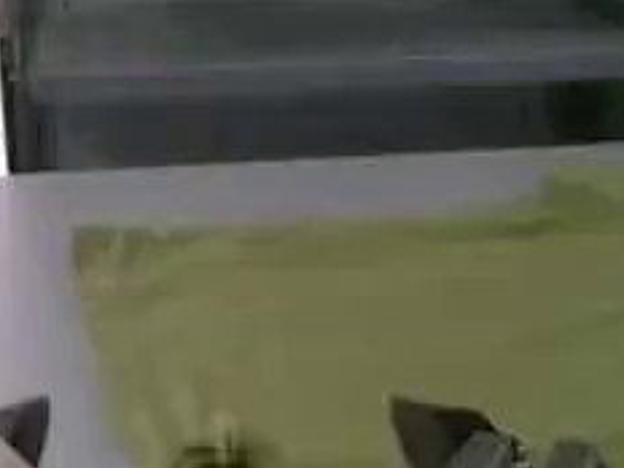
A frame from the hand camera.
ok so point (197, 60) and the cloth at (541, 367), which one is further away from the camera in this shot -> I think point (197, 60).
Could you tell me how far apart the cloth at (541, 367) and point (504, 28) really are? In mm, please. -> Straight line: 1035 millimetres.
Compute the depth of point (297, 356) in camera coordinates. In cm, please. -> The depth is 37.0 centimetres.
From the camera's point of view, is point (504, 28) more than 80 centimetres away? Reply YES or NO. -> YES.
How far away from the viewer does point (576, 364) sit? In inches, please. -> I'd estimate 14.8 inches.
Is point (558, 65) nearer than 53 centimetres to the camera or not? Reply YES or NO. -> NO.
